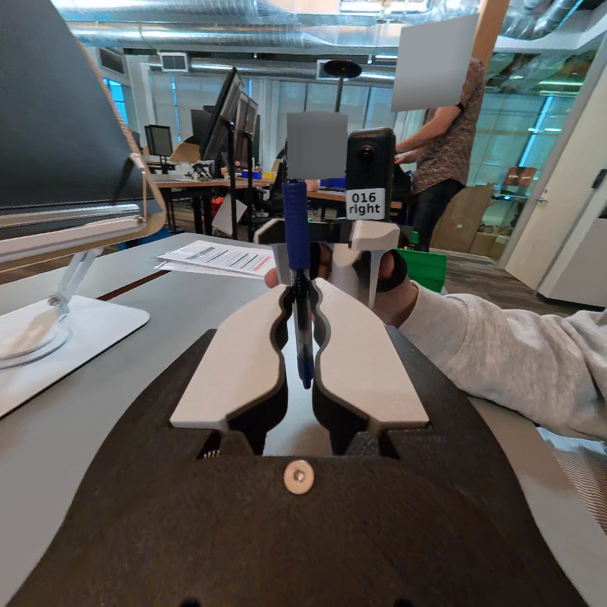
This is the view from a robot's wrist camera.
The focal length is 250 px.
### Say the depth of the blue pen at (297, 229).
11.5 centimeters

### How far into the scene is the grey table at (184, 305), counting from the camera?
41.1 centimeters

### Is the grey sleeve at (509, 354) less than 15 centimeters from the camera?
no

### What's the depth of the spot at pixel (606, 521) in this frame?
25.8 centimeters

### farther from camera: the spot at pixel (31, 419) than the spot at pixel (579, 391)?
no

